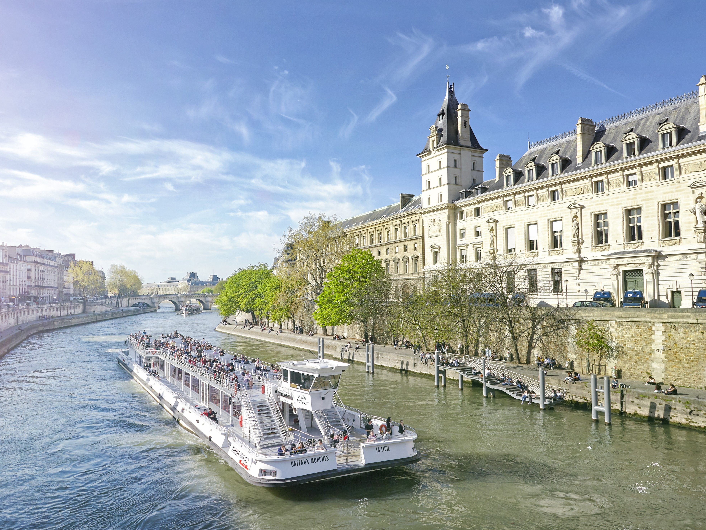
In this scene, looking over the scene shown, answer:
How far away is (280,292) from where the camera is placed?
7188 cm

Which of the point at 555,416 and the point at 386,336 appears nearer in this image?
the point at 555,416

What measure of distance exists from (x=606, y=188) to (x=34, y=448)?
141 ft

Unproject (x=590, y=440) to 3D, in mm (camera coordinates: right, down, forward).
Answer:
(11559, 8628, 26840)

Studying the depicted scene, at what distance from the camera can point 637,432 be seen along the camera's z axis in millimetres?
28056

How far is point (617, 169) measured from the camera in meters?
42.0

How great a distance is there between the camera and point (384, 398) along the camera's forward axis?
120ft

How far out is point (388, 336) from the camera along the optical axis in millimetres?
61683

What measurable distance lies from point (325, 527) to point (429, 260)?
48458 millimetres

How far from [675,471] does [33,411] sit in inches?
1376

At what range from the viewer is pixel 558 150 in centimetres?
4920

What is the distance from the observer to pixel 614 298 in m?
41.9

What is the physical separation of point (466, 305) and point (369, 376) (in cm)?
1043

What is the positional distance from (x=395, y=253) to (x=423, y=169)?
13663mm

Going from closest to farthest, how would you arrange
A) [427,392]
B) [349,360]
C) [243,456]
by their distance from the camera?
[243,456], [427,392], [349,360]

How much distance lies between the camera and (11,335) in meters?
67.9

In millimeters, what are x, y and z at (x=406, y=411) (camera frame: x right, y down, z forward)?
(3235, 9060, 32738)

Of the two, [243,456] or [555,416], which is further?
[555,416]

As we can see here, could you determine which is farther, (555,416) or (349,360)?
(349,360)

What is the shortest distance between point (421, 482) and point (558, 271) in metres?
30.3

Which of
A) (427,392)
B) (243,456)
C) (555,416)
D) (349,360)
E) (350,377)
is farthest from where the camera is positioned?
(349,360)

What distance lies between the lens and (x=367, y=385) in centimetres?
4186

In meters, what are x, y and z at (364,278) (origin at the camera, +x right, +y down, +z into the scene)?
(1.20, 1.52, 60.91)
